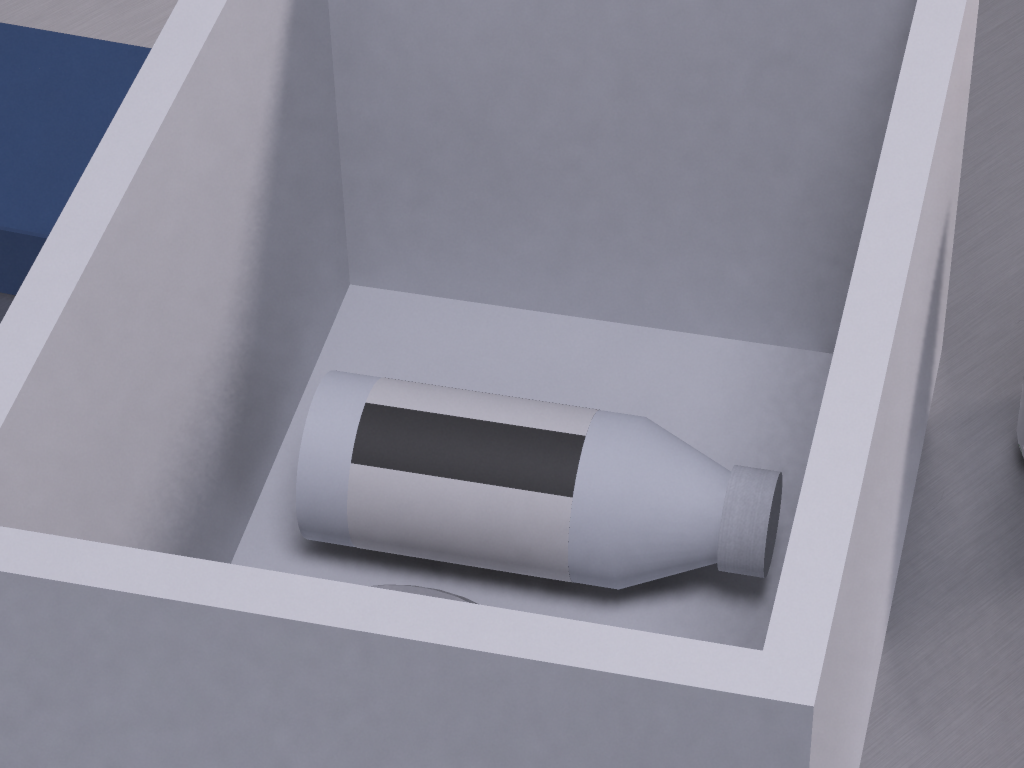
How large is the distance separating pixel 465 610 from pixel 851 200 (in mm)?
300

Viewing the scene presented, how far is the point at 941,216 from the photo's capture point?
0.79 metres

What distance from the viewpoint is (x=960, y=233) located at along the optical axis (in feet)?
3.12

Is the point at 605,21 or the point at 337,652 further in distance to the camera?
the point at 605,21

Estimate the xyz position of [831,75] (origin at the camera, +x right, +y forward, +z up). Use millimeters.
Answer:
(91, 834, 88)

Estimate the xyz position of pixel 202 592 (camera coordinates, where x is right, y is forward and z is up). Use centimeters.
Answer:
(-6.4, 60.7, -4.3)

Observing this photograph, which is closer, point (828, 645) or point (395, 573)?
point (828, 645)

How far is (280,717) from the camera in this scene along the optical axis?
62.4 cm

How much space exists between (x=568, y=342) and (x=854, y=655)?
241 millimetres

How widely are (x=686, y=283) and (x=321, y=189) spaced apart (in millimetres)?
116

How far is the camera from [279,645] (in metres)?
0.61

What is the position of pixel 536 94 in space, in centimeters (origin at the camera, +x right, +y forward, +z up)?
(0.7, 86.4, 8.5)

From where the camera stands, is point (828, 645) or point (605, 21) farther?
point (605, 21)

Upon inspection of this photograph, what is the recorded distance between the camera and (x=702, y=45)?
83.8 centimetres

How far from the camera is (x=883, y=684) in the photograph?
2.656 ft

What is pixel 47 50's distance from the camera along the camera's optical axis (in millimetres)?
986

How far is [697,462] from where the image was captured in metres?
0.81

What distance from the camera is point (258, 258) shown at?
32.54 inches

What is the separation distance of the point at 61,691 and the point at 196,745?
3.2cm

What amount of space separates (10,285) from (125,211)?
0.24m

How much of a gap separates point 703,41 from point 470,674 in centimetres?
29.1
